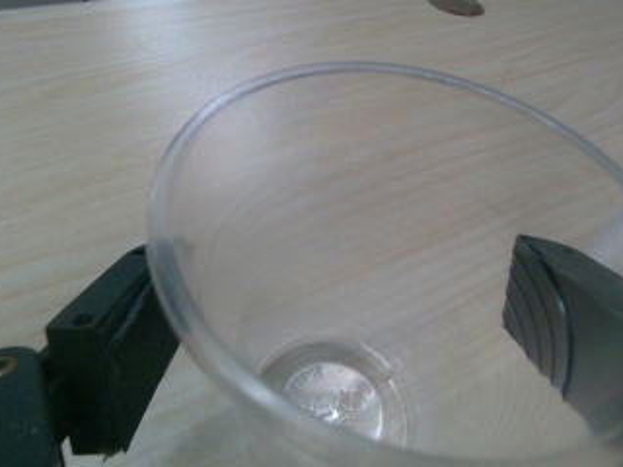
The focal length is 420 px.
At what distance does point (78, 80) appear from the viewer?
229 millimetres

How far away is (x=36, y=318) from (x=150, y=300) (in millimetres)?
88

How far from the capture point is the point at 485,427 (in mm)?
132

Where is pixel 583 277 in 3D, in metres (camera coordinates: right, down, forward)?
(0.050, 0.008, 0.078)

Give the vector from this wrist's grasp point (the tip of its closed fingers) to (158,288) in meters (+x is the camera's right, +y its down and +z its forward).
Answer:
(-0.037, 0.003, -0.035)

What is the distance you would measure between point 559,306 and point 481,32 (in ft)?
1.026

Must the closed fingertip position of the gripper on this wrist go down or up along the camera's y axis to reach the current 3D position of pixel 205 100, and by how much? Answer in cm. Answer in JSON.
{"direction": "up", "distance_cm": 8.0}

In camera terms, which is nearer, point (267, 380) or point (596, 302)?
point (596, 302)

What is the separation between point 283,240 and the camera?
0.165 m

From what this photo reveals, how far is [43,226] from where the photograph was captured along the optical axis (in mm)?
162

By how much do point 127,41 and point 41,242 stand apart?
0.161 metres

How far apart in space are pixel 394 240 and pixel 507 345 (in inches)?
2.27

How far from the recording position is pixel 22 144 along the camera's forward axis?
0.626 feet

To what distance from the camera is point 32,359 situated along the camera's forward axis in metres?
0.062

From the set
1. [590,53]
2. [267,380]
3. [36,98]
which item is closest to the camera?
[267,380]

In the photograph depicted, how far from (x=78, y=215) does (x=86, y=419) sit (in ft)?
0.405

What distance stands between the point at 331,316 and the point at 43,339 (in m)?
0.095

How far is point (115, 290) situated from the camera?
73mm

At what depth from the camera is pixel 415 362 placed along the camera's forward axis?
0.470 ft

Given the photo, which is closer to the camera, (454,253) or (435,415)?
(435,415)

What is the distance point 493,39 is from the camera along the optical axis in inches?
12.68

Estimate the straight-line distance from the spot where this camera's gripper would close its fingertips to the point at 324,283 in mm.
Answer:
48

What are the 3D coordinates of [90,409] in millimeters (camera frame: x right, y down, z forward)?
(-35, 28, 65)

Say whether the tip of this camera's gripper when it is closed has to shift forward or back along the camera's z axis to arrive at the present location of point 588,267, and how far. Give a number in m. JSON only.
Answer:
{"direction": "back", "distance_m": 0.032}

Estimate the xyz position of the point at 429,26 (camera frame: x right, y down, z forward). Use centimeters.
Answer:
(9.1, -16.0, 32.6)

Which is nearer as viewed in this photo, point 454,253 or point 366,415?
point 366,415

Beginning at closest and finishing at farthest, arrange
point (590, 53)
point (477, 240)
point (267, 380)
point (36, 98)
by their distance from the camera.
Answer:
1. point (267, 380)
2. point (477, 240)
3. point (36, 98)
4. point (590, 53)
